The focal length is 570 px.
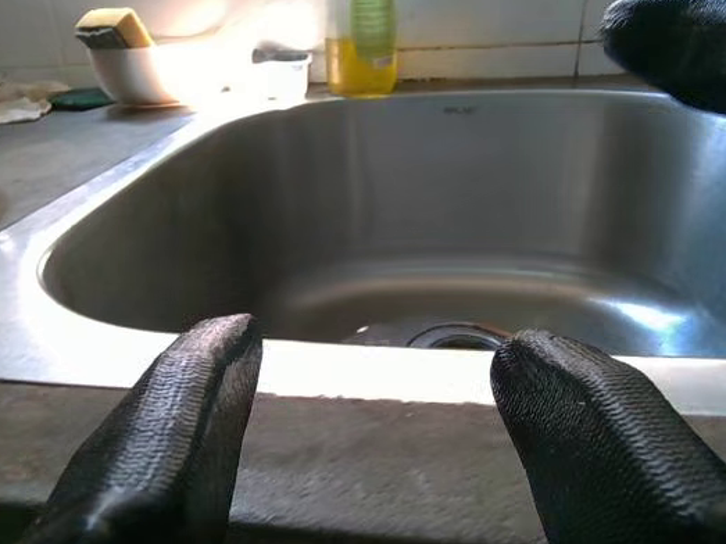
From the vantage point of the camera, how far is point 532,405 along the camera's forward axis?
9.1 centimetres

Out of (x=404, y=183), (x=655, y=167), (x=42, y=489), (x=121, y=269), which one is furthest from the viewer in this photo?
(x=404, y=183)

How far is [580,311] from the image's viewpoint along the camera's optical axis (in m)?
0.553

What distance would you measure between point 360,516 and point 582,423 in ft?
0.168

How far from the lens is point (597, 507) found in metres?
0.069

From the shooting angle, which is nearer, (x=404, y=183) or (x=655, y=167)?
(x=655, y=167)

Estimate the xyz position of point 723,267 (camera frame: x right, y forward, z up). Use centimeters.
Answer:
(29.3, 46.7, 0.4)

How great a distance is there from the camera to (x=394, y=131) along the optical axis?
22.46 inches

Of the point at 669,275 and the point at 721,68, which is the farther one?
the point at 669,275

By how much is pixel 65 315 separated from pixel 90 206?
130mm

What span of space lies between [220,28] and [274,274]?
28.5cm

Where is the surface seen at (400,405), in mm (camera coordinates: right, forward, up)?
(9, 136, -33)

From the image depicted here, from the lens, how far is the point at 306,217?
567 millimetres

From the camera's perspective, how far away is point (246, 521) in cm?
10.7

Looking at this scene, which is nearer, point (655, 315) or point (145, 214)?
point (145, 214)

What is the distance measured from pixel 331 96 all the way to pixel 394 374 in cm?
46.1

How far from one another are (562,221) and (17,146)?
49.7cm

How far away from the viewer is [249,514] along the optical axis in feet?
0.354

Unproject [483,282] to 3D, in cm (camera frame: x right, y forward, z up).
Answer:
(12.7, 60.1, -1.1)

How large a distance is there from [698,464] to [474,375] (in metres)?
0.085

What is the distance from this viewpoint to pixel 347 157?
1.878ft

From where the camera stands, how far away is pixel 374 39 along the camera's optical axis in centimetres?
53.5

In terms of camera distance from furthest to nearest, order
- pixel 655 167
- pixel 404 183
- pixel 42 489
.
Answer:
pixel 404 183
pixel 655 167
pixel 42 489
